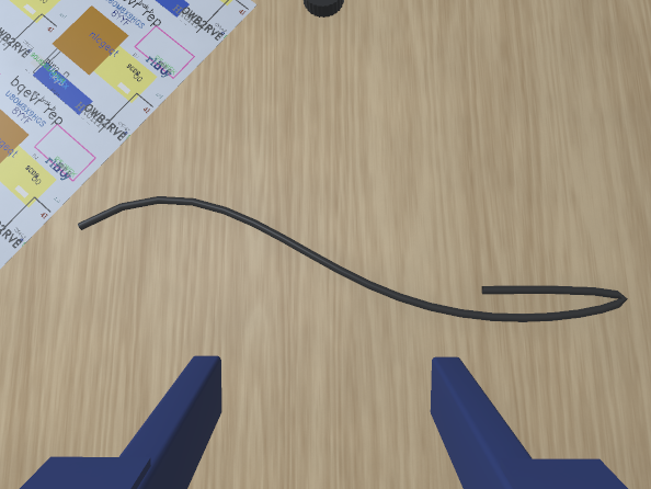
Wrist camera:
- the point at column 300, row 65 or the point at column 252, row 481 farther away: The point at column 300, row 65
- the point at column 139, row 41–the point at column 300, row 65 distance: 4.8 in
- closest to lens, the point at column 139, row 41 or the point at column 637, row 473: The point at column 637, row 473
